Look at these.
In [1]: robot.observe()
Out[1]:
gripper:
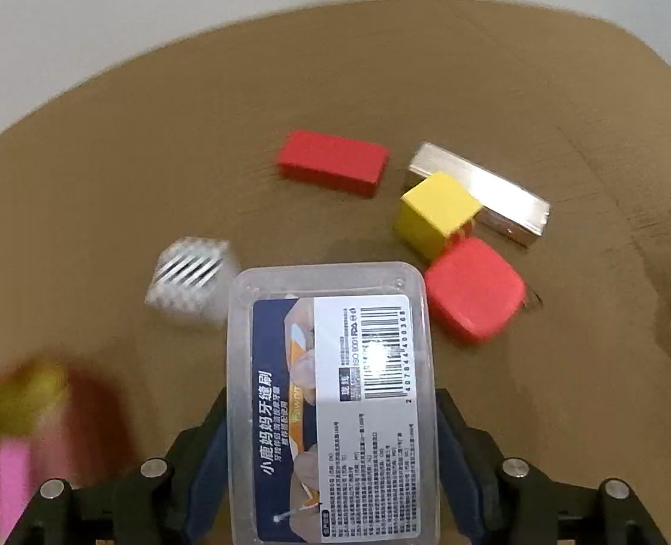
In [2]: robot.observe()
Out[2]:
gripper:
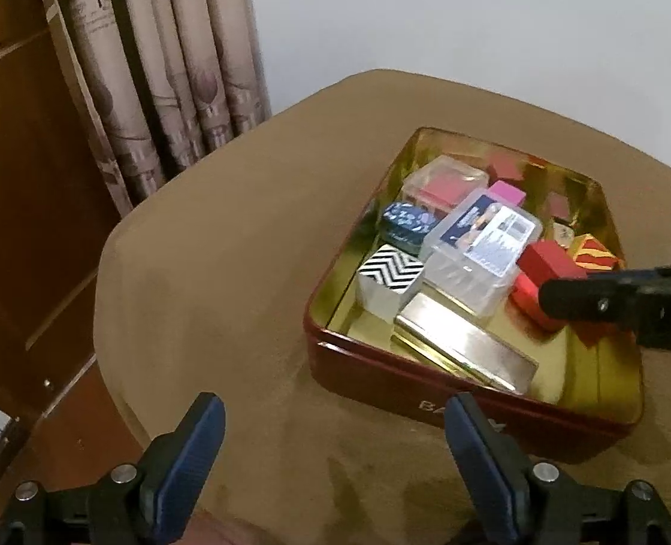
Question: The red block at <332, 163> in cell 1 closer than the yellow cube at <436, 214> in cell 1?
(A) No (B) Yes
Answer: A

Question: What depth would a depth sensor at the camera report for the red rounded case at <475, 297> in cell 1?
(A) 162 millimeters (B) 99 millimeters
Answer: A

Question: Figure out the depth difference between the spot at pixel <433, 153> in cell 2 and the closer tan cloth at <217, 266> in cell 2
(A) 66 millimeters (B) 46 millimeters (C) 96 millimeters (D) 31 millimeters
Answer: B

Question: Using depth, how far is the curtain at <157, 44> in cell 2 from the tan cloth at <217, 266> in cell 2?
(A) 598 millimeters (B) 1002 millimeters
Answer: A

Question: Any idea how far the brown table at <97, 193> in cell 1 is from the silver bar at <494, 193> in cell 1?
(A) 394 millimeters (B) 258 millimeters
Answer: B

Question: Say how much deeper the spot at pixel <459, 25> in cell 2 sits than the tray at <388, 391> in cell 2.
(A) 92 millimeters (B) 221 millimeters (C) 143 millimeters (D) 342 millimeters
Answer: D

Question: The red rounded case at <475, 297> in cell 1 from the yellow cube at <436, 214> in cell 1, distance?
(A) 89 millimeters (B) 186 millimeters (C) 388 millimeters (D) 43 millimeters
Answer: D

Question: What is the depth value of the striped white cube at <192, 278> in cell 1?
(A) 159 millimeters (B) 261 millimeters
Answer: A

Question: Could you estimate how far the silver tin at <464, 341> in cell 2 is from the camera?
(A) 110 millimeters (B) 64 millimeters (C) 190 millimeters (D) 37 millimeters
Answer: C

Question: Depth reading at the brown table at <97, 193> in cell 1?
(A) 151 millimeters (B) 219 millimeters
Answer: B

